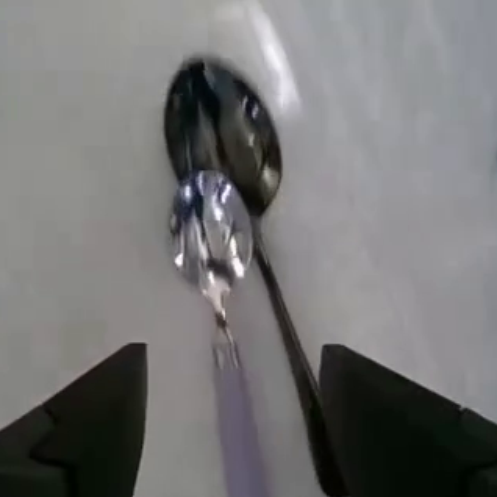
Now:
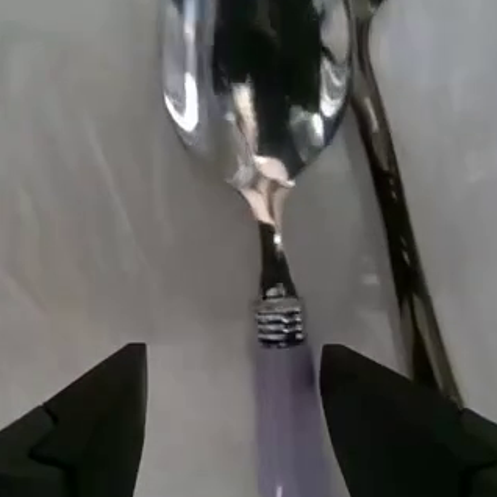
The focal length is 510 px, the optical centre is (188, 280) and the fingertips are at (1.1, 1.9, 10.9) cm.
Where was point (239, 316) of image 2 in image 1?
[208, 360]
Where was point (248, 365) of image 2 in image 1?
[210, 383]
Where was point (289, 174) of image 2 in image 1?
[229, 286]
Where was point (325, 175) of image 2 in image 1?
[249, 297]
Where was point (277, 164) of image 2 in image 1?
[224, 282]
